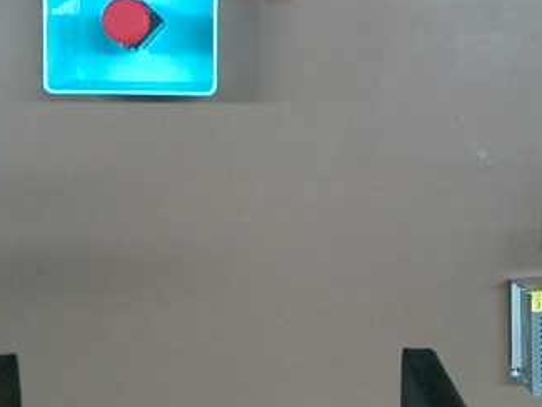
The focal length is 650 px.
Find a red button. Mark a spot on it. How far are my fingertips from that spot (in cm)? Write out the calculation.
Where the fingertips would meet: pixel (214, 366), depth ≈ 16.4 cm
Red button: pixel (125, 15), depth ≈ 51.7 cm
Ahead = object depth − fingertip depth = 51.7 − 16.4 = 35.3 cm
Right of the fingertips ≈ -9.3 cm
Down from the fingertips ≈ -14.7 cm
Straight-line distance = √(ahead² + right² + down²) = √(35.3² + (-9.3)² + (-14.7)²) = 39.4 cm
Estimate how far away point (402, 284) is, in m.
0.613
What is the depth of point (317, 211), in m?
0.609
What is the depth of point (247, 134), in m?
0.604
